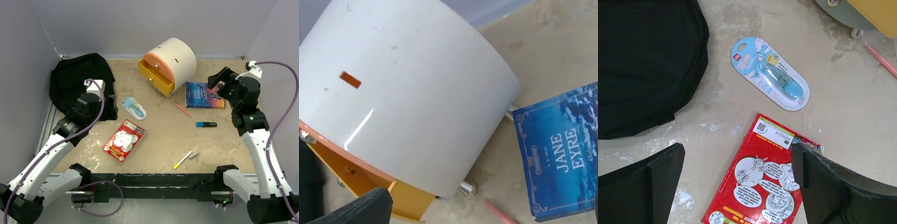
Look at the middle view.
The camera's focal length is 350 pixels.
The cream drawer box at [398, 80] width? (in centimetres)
22.2 centimeters.

